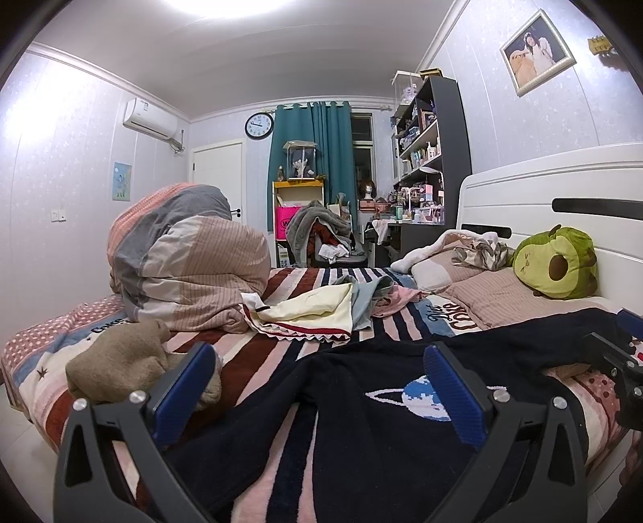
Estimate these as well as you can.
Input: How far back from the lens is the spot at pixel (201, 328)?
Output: 61.1 centimetres
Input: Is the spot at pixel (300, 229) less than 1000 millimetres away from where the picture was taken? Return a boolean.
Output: False
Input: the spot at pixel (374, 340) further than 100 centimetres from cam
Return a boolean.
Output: False
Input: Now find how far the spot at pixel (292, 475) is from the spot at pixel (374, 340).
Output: 37.2 centimetres
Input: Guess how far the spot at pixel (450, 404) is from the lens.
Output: 8.2 centimetres
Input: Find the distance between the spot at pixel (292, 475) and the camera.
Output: 22.0 centimetres
